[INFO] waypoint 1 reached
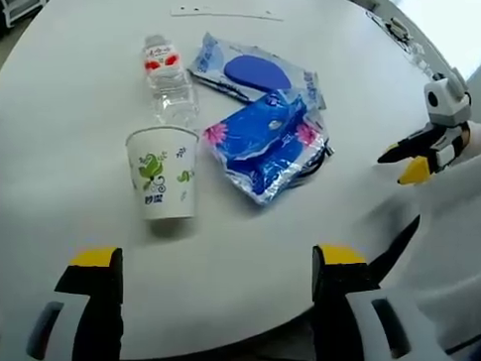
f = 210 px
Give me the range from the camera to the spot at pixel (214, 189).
0.234 meters.
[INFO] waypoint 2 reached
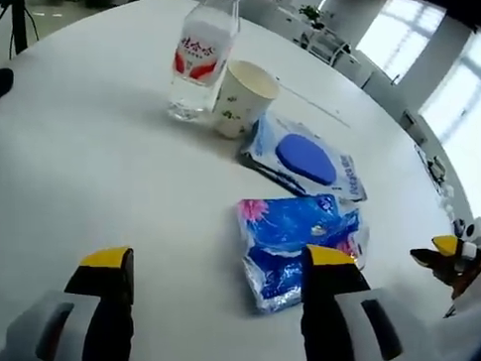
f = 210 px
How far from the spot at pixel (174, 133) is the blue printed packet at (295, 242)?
0.174 meters.
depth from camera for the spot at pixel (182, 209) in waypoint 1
0.170 meters.
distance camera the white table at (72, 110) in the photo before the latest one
0.213 meters.
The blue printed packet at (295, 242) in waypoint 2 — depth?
0.175 meters.
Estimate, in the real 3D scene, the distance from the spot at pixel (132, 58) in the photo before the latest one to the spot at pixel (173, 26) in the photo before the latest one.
0.125 meters.
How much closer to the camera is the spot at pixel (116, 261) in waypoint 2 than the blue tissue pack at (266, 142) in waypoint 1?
0.141 meters.
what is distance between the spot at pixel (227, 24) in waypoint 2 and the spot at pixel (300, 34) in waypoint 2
3.226 meters.
